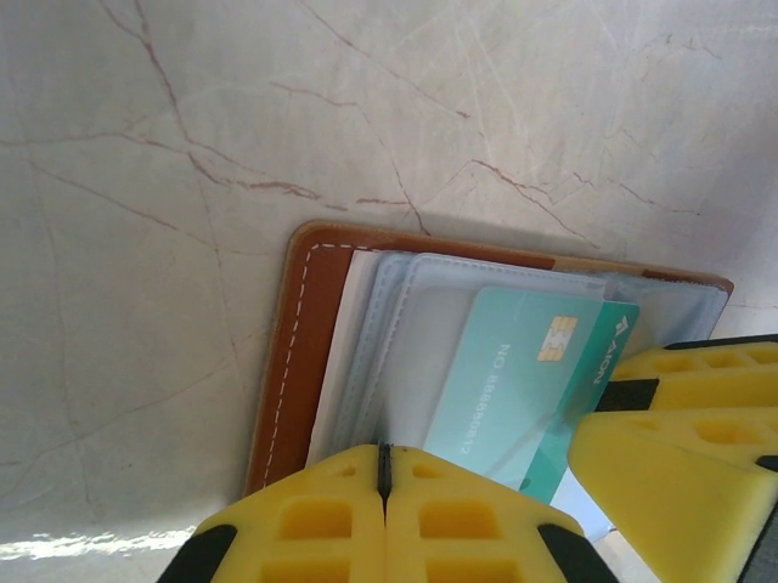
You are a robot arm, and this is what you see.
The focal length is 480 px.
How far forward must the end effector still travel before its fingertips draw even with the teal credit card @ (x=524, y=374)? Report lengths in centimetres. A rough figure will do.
The teal credit card @ (x=524, y=374) lies ahead of the gripper tips, along the gripper axis, by 2 cm.

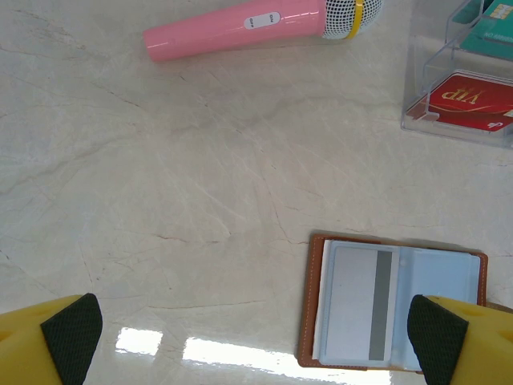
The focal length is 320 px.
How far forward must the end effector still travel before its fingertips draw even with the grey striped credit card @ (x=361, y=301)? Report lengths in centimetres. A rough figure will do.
The grey striped credit card @ (x=361, y=301) lies ahead of the gripper tips, along the gripper axis, by 12 cm.

